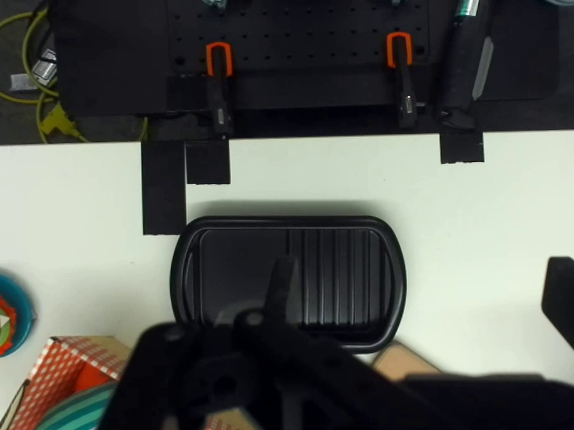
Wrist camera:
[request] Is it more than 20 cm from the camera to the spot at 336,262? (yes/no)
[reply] yes
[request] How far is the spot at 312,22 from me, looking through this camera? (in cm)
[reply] Roughly 53.6 cm.
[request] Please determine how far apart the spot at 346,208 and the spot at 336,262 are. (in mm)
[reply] Somewhere around 63 mm.
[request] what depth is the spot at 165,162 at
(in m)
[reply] The depth is 0.538 m.
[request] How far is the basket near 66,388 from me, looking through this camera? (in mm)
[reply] Around 513 mm.
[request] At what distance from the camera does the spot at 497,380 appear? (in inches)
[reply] Roughly 3.6 in.
